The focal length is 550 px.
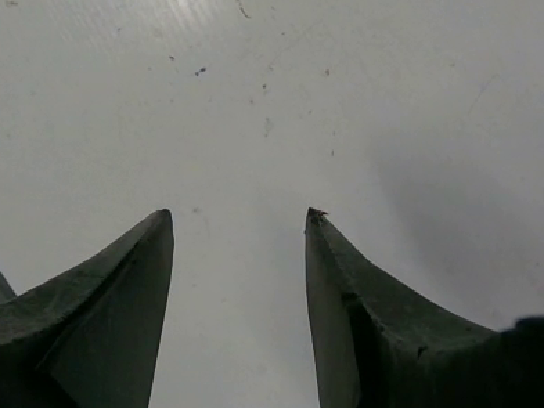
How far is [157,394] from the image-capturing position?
0.344 metres

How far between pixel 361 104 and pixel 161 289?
15.5 centimetres

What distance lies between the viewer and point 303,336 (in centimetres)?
30.9

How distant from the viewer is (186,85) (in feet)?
0.891

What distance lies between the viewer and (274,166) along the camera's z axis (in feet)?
0.911

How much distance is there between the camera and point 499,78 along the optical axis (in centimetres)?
24.3

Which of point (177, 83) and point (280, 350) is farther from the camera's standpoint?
point (280, 350)

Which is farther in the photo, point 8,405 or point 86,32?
point 86,32

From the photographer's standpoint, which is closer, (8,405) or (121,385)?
(8,405)

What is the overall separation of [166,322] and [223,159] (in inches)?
4.26

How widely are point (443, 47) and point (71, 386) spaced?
0.220 meters

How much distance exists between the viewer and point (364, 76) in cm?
25.3

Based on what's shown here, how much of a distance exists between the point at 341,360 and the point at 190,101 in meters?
0.208

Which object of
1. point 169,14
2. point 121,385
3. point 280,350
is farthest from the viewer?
point 280,350

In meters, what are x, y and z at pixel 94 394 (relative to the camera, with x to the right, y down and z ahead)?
(-0.027, 0.029, 0.085)

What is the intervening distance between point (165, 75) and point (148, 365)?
182 millimetres

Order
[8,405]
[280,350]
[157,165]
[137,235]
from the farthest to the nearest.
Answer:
[280,350] → [157,165] → [137,235] → [8,405]

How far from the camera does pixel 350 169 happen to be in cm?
27.1

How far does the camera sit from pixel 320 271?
11.5 cm

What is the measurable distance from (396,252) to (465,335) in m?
0.213

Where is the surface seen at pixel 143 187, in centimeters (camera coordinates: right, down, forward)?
(-7.1, -0.9, 29.6)

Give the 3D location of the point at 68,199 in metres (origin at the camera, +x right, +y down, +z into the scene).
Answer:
(-0.116, -0.003, 0.308)

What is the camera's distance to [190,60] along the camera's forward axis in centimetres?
26.7
